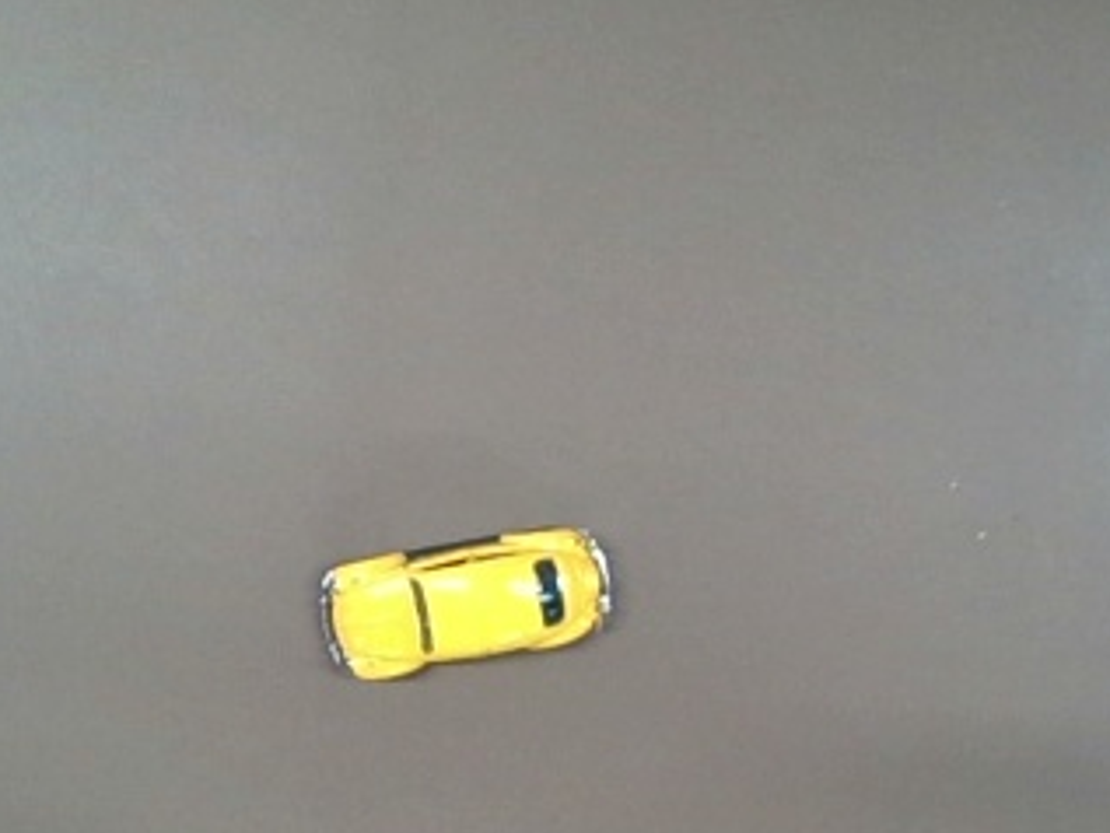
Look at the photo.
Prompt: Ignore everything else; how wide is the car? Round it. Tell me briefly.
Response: Best guess: 4 cm.

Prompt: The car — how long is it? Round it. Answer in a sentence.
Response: It's 11 cm long.

